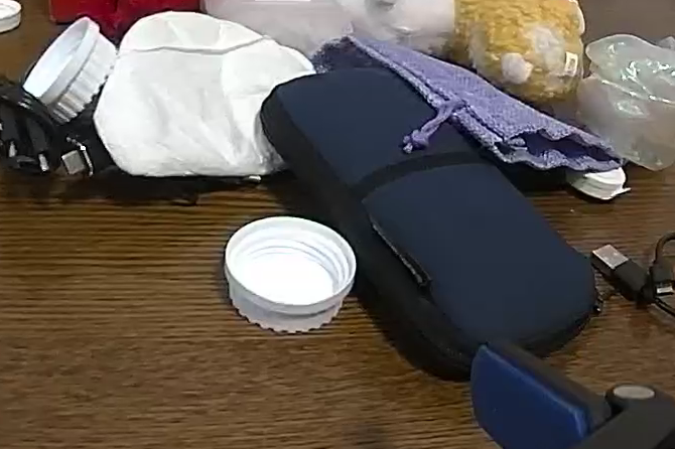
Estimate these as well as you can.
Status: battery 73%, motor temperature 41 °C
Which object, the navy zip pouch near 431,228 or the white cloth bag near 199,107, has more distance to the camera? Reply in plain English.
the white cloth bag

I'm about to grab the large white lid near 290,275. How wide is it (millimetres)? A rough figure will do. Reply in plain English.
41 mm, roughly.

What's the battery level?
73%

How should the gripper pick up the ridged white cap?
Grip it gently across its outer rim so it doesn't slip or get crushed.

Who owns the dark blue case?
Can't tell from the photo.

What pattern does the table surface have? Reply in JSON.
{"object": "table", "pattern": "wood grain"}

